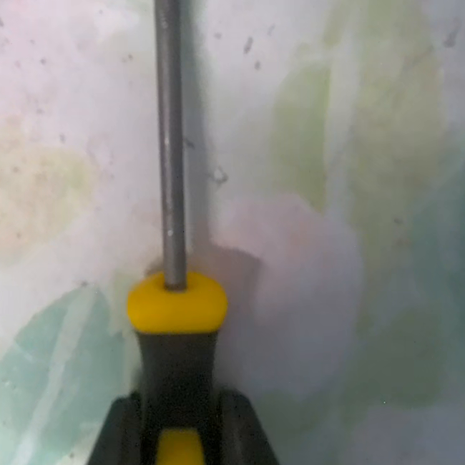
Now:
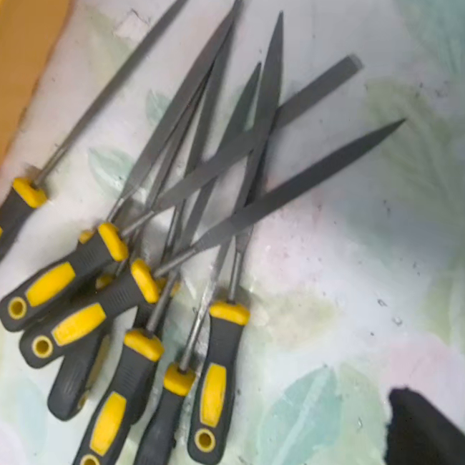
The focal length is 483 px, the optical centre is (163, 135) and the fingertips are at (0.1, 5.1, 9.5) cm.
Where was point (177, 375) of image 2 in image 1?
out of view
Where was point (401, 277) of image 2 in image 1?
[221, 78]
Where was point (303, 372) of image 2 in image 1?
[45, 300]
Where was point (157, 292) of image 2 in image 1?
out of view
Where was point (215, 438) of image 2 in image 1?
out of view
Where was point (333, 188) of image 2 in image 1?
out of view
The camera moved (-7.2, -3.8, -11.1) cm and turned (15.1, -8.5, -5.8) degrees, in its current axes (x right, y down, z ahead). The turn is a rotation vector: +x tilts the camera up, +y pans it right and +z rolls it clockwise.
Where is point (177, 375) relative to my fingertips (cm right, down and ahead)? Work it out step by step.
In image 1: out of view, so can't triangulate
Depth by eye ≈ 20.0 cm
Right of the camera ≈ 0.5 cm
Down from the camera ≈ 9.2 cm
Offset = (right, down, depth) - fingertips = (0.5, 9.2, 20.0) - (0.1, 5.1, 9.5) = (0.4, 4.1, 10.5) cm
Between the fingers? no
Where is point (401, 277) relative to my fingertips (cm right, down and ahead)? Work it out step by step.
In image 1: (221, 78)
Lens distortion: small
With the camera's turn undone = (221, 78) rotated by (-15.1, 8.5, 5.8) degrees = (296, 216)
Disparity in x = 296 - 401 = -105 px
Pixels from centre = 296 - 163 = 133 px
Depth = (focal length * move right - pixels from centre * move ahead) / disparity = (483 * (-7.2) - 133 * (-11.1)) / (-105) = (-3477.6 - (-1476.3)) / (-105) = -2001.3 / (-105) = 19.1 cm
Right of the camera ≈ 9.3 cm
Down from the camera ≈ 5.2 cm
Offset = (right, down, depth) - fingertips = (9.3, 5.2, 19.1) - (0.1, 5.1, 9.5) = (9.2, 0.1, 9.6) cm
Between the fingers? no
